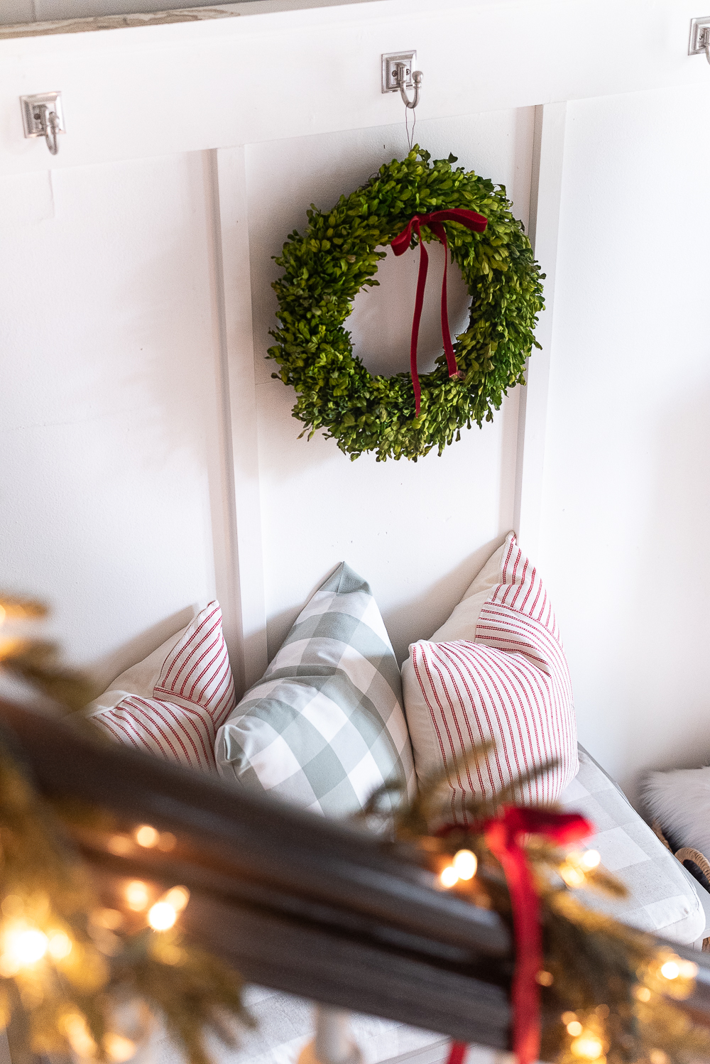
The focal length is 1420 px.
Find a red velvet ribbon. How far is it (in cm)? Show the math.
Location: (424, 267)
Edge pixels: (418, 416), (441, 212)
Span in pixels = √((441 − 418)² + (416 − 212)²) = 205 px
Physical span ≈ 25.2 cm
Distance from the camera = focal length × physical span ÷ span in pixels = 1420 × 25.2 ÷ 205 = 174.6 cm
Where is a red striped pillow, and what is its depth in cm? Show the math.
Location: (496, 694)
Edge pixels: (464, 822), (513, 534)
Span in pixels = √((513 − 464)² + (822 − 534)²) = 292 px
Physical span ≈ 38.7 cm
Distance from the camera = focal length × physical span ÷ span in pixels = 1420 × 38.7 ÷ 292 = 188.2 cm
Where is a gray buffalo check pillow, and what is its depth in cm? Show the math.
Location: (323, 709)
Edge pixels: (295, 802), (363, 581)
Span in pixels = √((363 − 295)² + (802 − 581)²) = 231 px
Physical span ≈ 29.7 cm
Distance from the camera = focal length × physical span ÷ span in pixels = 1420 × 29.7 ÷ 231 = 182.6 cm
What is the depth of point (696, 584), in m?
2.240
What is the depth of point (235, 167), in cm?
172.2
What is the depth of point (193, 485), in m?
1.864
